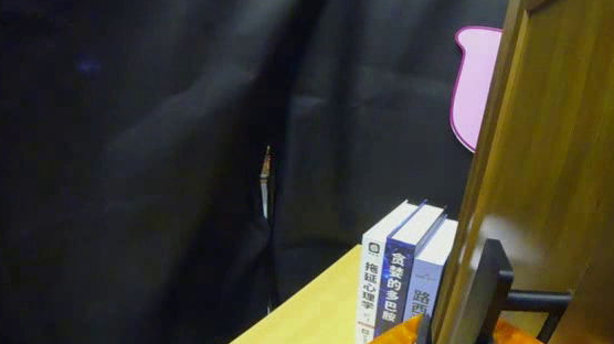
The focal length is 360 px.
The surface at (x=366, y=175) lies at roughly 77.4 centimeters from the camera.
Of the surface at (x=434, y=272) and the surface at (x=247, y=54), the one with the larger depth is the surface at (x=247, y=54).
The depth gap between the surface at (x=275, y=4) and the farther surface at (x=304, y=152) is 19.4 centimeters.
